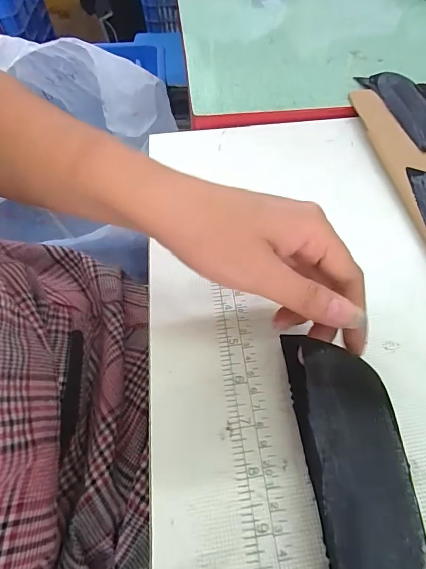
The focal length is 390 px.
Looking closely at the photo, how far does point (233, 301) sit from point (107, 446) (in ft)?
0.439

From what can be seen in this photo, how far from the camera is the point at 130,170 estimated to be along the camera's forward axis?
20.1 cm

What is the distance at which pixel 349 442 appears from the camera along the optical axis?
0.204 metres

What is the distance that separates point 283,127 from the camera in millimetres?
392

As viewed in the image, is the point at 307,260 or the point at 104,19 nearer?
the point at 307,260

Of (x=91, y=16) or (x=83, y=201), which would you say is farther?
(x=91, y=16)

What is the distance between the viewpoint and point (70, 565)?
27.3cm

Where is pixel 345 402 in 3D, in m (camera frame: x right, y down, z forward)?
(0.071, 0.062, 0.211)

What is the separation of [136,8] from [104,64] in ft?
3.804

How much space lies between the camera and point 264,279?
0.188 meters

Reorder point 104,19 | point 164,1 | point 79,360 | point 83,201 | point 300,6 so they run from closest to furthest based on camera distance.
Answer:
point 83,201 → point 79,360 → point 300,6 → point 164,1 → point 104,19

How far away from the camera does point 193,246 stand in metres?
0.190

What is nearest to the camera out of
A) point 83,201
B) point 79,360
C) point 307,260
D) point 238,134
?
point 307,260

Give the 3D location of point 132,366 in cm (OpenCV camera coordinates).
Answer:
(-6.7, 6.7, 34.5)

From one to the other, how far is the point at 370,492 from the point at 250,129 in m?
0.332

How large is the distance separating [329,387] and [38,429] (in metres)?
0.175

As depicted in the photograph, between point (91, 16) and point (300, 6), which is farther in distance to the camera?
point (91, 16)

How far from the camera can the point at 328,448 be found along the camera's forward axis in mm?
205

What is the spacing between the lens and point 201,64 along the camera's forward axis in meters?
0.921

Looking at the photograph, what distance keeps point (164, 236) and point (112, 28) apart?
72.69 inches

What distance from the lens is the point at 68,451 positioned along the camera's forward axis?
310 millimetres

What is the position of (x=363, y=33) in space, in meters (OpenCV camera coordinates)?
(0.298, -0.496, 0.692)

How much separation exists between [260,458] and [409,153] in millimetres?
287
